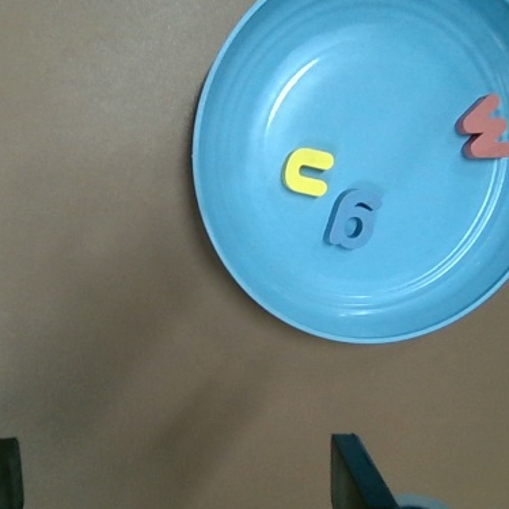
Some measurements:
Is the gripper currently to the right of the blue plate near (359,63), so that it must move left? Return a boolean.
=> False
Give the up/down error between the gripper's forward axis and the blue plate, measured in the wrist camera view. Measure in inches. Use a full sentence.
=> Aligning the fingers with the blue plate, as seen in the wrist camera, takes a vertical move of 5.7 inches up.
